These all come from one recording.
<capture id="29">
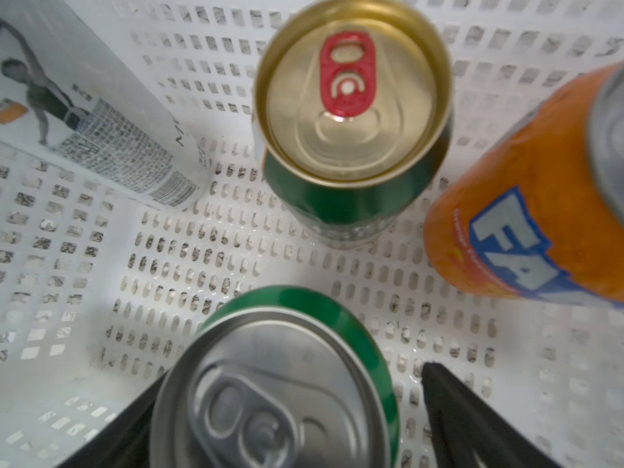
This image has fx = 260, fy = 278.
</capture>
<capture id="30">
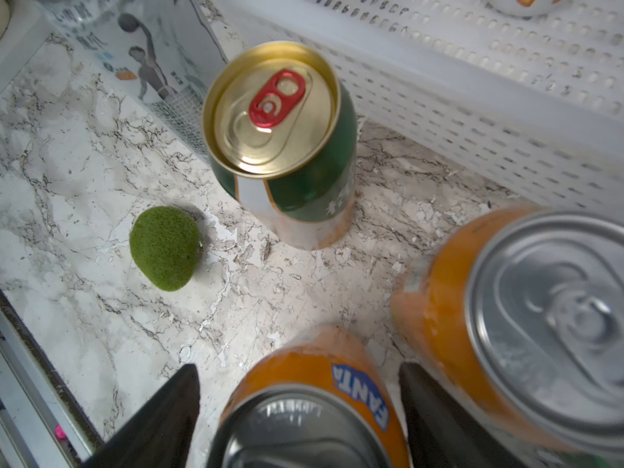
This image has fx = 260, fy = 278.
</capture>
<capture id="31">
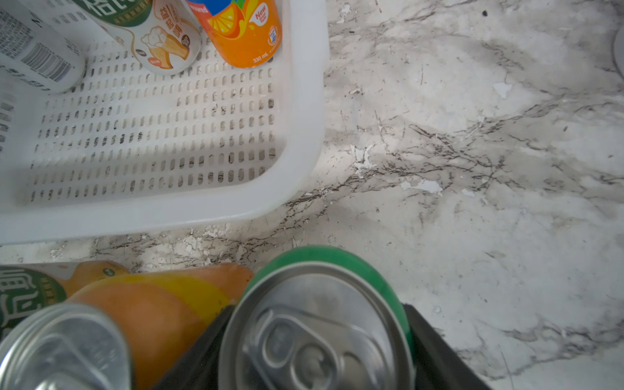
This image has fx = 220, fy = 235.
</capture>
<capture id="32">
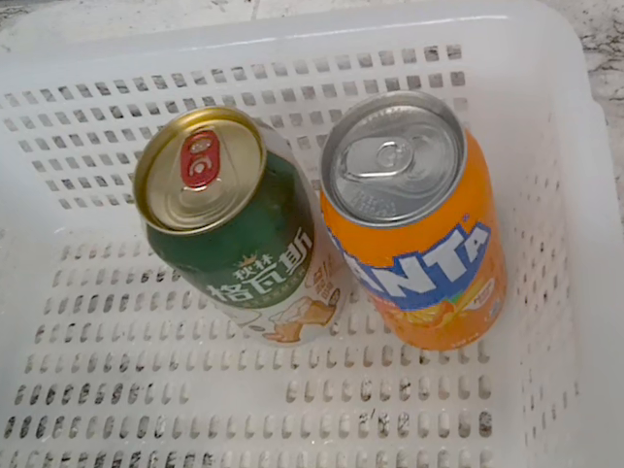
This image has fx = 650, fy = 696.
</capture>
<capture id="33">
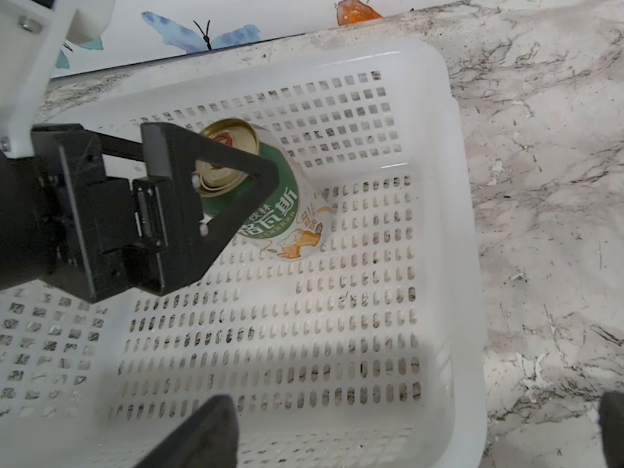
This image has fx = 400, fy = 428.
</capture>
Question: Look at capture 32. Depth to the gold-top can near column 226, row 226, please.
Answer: approx. 24.2 cm

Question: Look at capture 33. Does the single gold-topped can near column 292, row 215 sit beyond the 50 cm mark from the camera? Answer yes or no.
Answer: no

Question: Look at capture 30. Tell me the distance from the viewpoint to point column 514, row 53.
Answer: approx. 20.1 cm

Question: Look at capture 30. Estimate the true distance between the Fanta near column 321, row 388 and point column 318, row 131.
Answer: approx. 7.4 cm

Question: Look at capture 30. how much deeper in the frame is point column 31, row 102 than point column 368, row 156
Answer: approx. 6.9 cm

